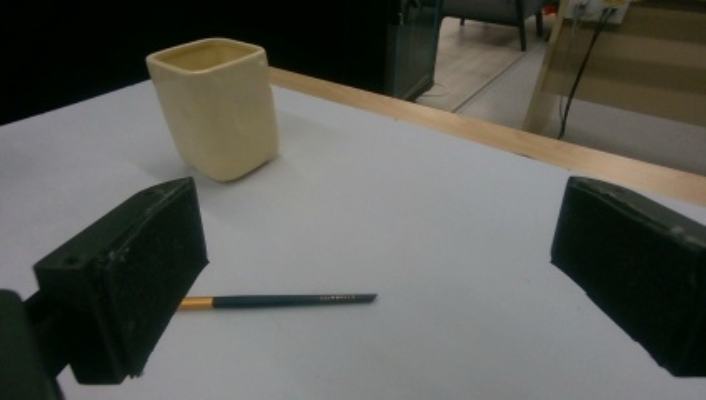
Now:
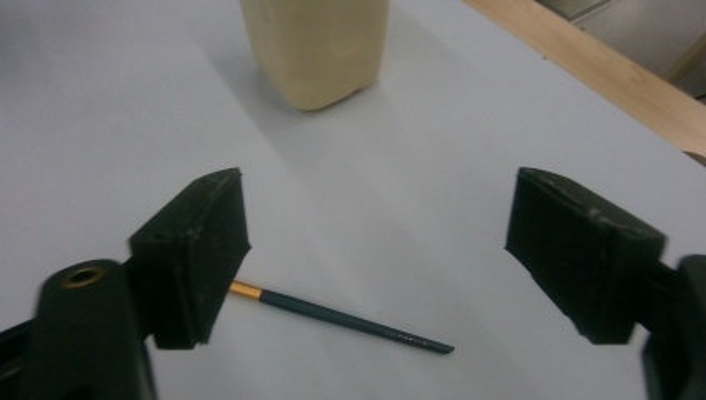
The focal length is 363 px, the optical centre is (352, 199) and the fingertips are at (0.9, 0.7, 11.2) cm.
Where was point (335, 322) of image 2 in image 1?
[280, 304]
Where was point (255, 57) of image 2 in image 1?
[181, 155]
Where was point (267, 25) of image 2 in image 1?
[187, 119]
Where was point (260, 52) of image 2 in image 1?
[184, 147]
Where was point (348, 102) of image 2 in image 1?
[260, 171]
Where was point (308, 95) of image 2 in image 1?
[226, 167]
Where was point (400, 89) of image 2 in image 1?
[298, 156]
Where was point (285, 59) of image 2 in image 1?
[204, 139]
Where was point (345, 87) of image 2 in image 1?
[255, 158]
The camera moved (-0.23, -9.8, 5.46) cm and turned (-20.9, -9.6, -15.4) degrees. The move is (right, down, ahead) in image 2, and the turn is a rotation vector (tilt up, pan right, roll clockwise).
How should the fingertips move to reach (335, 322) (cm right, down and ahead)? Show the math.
Match in image 1: (280, 304)
Lens distortion: small
With the camera's turn undone = (280, 304) rotated by (20.9, 9.6, 15.4) degrees = (336, 156)
Parallax in y = 156 − 322 = -166 px
Pixels from centre = 156 − 199 = -43 px
Depth = (focal length × move down − pixels from centre × move ahead) ÷ parallax = (363 × (-9.8) − (-43) × 5.46) ÷ (-166) = (-3557.4 − (-234.78)) ÷ (-166) = -3322.62 ÷ (-166) = 20.0 cm
Right of the camera = (x − centre x) × depth ÷ focal length = (335 − 352) × 20.0 ÷ 363 = -0.9 cm
Down from the camera = (y − centre y) × depth ÷ focal length = (322 − 199) × 20.0 ÷ 363 = 6.8 cm
From the fingertips = (right, down, depth) − fingertips = (-0.9, 6.8, 20.0) − (0.9, 0.7, 11.2) = (-1.8, 6.1, 8.8) cm
Between the fingers? no
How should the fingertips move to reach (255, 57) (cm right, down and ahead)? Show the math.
Match in image 1: (181, 155)
Lens distortion: small
With the camera's turn undone = (181, 155) rotated by (20.9, 9.6, 15.4) degrees = (270, -25)
Parallax in y = -25 − 57 = -82 px
Pixels from centre = -25 − 199 = -224 px
Depth = (focal length × move down − pixels from centre × move ahead) ÷ parallax = (363 × (-9.8) − (-224) × 5.46) ÷ (-82) = (-3557.4 − (-1223.04)) ÷ (-82) = -2334.36 ÷ (-82) = 28.5 cm
Right of the camera = (x − centre x) × depth ÷ focal length = (255 − 352) × 28.5 ÷ 363 = -7.6 cm
Down from the camera = (y − centre y) × depth ÷ focal length = (57 − 199) × 28.5 ÷ 363 = -11.1 cm
From the fingertips = (right, down, depth) − fingertips = (-7.6, -11.1, 28.5) − (0.9, 0.7, 11.2) = (-8.5, -11.8, 17.3) cm
Between the fingers? no
